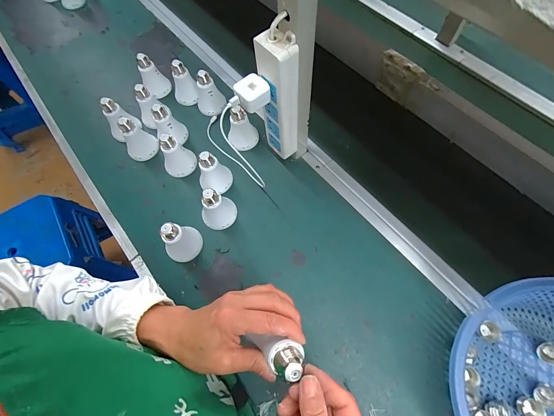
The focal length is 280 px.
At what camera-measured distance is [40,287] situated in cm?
30.0

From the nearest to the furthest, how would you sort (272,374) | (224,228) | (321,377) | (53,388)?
(53,388) < (321,377) < (272,374) < (224,228)

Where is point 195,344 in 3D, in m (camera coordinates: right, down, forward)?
(-0.074, 0.124, 0.258)

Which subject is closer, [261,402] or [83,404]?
[83,404]

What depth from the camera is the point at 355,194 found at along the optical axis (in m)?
0.551

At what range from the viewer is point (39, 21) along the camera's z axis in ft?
2.905

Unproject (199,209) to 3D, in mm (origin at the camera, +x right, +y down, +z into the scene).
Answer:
(-147, 3, 541)

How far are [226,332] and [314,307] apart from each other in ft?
0.800

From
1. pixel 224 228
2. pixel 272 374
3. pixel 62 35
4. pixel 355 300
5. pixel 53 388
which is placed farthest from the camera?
pixel 62 35

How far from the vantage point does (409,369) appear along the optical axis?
1.417 feet

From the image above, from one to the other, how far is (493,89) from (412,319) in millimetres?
598

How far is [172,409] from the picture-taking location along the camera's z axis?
22.5cm

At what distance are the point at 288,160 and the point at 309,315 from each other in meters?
0.305

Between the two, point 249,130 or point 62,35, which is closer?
point 249,130

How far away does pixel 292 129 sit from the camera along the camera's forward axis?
483 millimetres

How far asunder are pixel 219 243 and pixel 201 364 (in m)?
0.282

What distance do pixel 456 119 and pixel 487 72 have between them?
21.6 centimetres

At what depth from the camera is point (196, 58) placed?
0.788m

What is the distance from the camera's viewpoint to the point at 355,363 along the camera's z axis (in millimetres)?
438

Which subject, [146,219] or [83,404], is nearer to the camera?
[83,404]

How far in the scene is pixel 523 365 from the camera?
41.9cm

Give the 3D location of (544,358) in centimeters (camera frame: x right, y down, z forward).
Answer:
(39.3, 22.2, 41.7)

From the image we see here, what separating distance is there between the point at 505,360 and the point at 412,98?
0.500m
